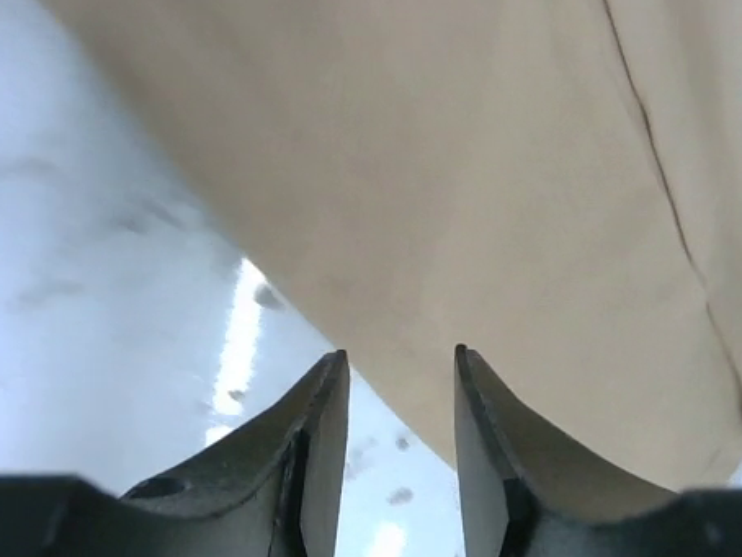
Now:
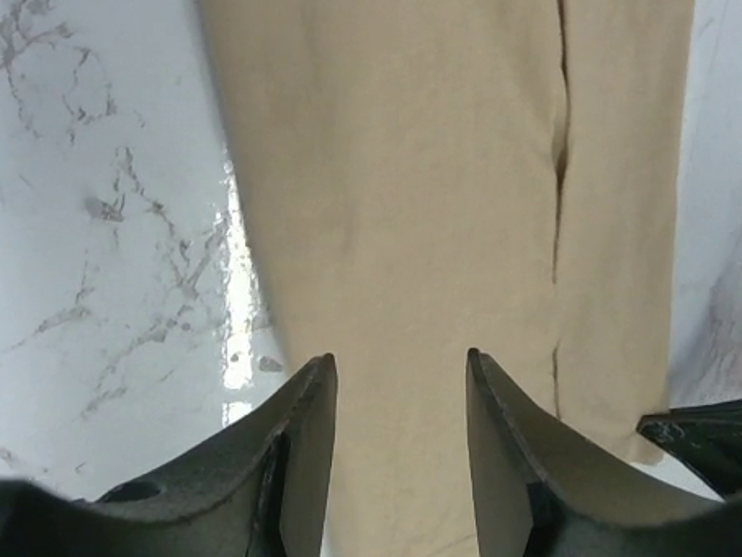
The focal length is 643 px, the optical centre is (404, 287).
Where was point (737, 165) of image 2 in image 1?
out of view
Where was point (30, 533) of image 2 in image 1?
on the gripper
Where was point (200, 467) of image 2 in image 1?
on the gripper
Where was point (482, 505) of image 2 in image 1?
on the gripper
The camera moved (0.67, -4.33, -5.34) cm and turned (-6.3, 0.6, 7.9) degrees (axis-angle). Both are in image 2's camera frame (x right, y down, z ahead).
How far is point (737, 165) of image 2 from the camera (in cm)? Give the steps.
Same point in image 1: out of view, so can't triangulate
Depth by eye ≈ 37.6 cm
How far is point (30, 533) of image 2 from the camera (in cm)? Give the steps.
Same point in image 1: it moves with the camera, so can't triangulate
Depth by eye ≈ 3.5 cm
